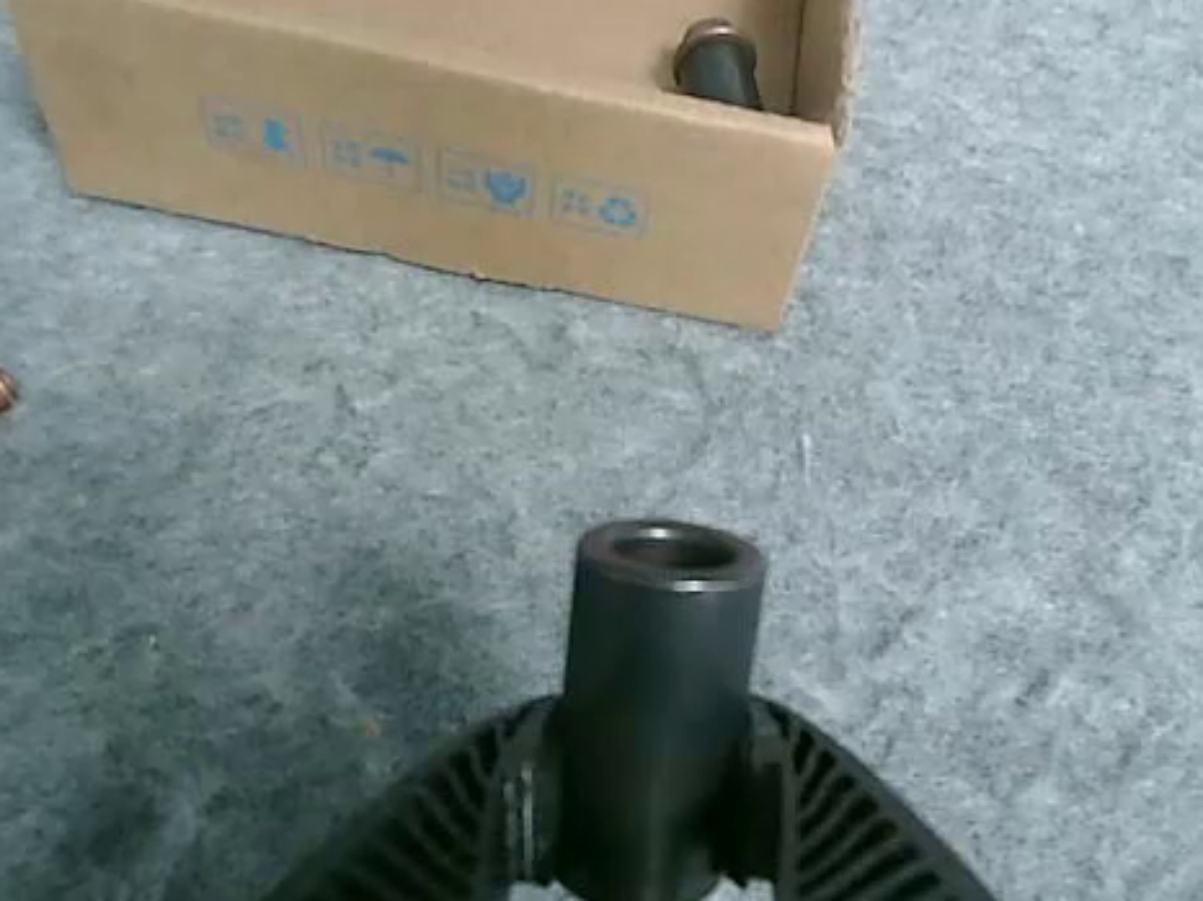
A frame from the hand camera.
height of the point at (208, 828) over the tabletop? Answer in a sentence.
Its height is 0.0 cm.
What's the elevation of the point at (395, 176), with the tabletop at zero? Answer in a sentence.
Its height is 2.4 cm.
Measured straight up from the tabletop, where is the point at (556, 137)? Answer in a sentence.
Its height is 4.0 cm.
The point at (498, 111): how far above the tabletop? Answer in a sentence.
Its height is 4.3 cm.
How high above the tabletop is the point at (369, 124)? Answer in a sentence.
Its height is 3.5 cm.
